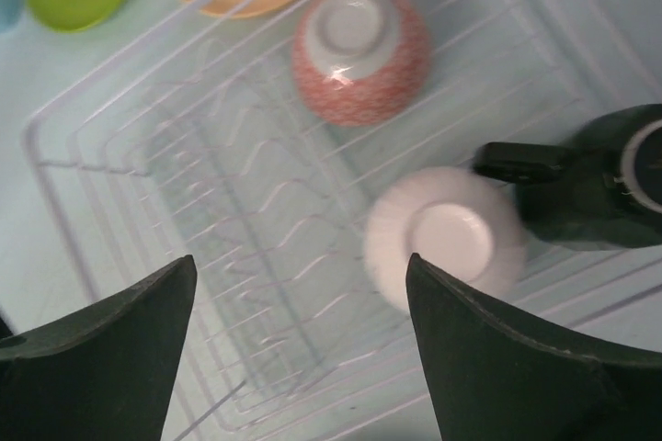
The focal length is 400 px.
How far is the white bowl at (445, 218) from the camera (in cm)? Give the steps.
True size ≈ 10.2 cm
Opposite edges: (365, 250), (519, 222)
Size in pixels = sqrt((519 - 365)^2 + (250 - 222)^2) = 157 px
Depth = focal length * true size / size in pixels = 400 * 10.2 / 157 = 26.0 cm
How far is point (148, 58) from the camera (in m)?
0.418
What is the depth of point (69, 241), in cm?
30.4
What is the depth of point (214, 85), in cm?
39.6
